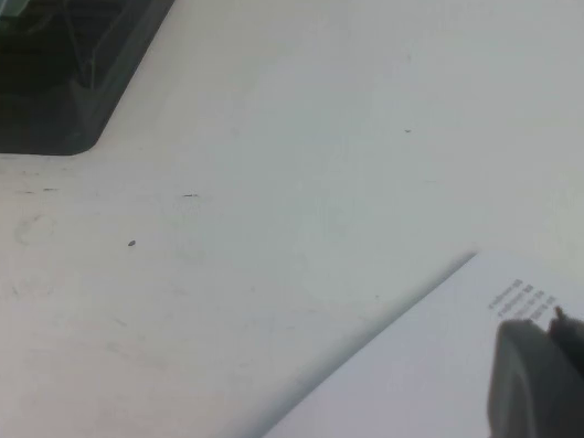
**Question:** Range to the surface at 362,269 in cm? Leave out the unit.
**Answer:** 32.2

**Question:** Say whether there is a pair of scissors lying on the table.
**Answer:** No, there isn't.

**Question:** Depth check: which is nearer the camera, the white printed sheet at 405,409 or the surface at 481,298?
**Answer:** white printed sheet at 405,409

**Question:** How far are the surface at 259,265 and the white printed sheet at 405,409 from each other in cm? Leave out the unit.
**Answer:** 10.6

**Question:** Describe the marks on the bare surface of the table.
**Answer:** The pale tabletop has a few small dark specks and short scuff marks scattered across it.

**Question:** How far from the camera would you say the surface at 51,157 is in cm? Leave out the unit.
**Answer:** 40.5

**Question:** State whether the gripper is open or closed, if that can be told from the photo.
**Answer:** It can't be told from this view.

